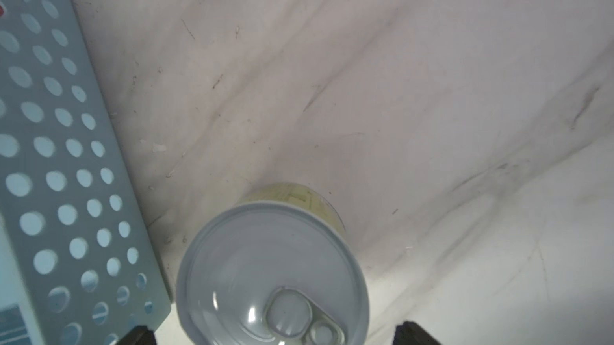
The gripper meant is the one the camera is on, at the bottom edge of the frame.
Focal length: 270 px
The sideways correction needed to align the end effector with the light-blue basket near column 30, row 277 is 8.6cm left.
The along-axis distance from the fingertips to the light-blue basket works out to 0.7cm.
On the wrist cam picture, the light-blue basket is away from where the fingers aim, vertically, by 1.9cm up.
